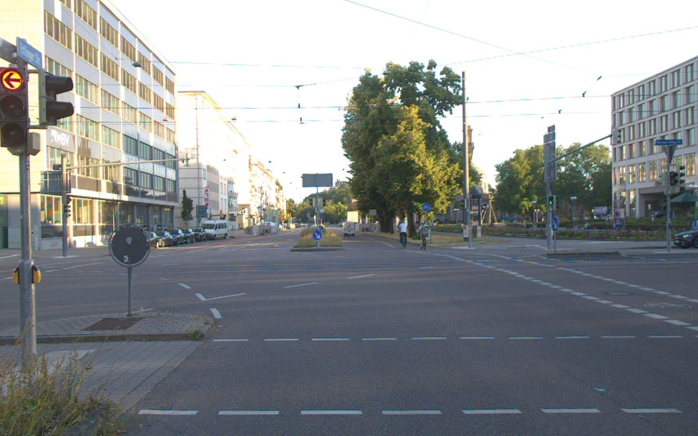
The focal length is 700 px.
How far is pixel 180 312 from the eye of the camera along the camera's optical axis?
510 inches

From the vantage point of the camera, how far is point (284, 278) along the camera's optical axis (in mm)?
19637

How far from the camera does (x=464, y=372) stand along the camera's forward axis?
7668 millimetres

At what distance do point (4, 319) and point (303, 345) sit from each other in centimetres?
653

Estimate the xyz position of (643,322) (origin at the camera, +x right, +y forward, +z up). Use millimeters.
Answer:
(4767, 11408, -1616)

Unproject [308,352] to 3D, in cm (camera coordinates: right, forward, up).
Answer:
(-52, 885, -162)

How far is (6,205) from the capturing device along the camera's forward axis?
52301mm

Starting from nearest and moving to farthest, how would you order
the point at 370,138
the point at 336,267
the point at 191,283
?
1. the point at 191,283
2. the point at 336,267
3. the point at 370,138

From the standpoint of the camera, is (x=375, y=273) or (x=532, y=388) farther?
(x=375, y=273)

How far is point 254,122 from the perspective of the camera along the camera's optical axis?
26.4 metres

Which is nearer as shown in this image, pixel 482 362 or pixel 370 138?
pixel 482 362

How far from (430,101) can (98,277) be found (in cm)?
5111

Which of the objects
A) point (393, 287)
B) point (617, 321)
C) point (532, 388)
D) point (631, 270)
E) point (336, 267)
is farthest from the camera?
point (336, 267)

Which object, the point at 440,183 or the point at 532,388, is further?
the point at 440,183

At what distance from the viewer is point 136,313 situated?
11730 mm

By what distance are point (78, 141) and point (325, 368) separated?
57.4 metres

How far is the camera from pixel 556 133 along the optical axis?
43934 millimetres

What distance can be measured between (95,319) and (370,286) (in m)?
7.61

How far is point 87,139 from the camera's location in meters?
62.4

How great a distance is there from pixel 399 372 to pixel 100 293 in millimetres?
11226

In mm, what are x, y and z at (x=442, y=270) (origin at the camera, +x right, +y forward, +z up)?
(2902, 21863, -1548)

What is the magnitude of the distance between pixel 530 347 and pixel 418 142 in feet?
168

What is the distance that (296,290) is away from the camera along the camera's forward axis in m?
16.7
